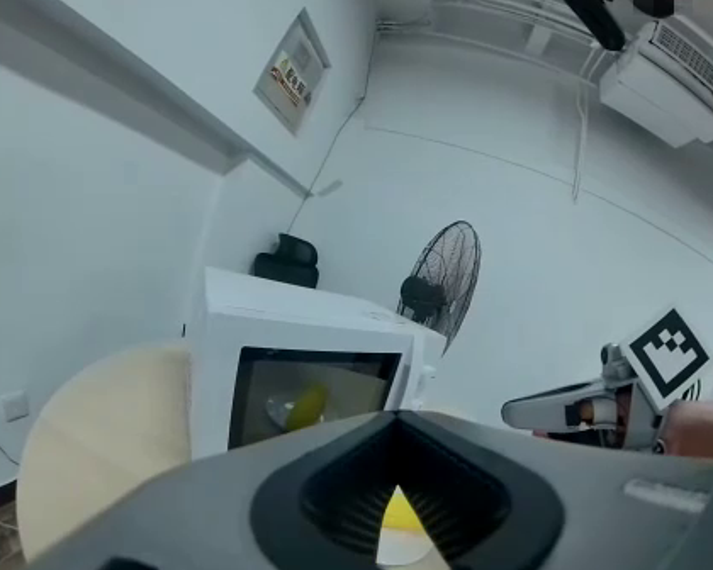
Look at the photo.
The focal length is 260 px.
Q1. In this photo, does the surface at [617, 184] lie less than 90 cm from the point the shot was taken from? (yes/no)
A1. No

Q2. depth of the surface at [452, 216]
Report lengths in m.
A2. 1.63

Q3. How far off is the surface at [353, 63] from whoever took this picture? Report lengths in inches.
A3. 61

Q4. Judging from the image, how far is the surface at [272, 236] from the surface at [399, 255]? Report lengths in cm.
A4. 83

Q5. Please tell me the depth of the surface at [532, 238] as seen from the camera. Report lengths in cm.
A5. 150

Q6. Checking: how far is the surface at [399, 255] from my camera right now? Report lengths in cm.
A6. 170

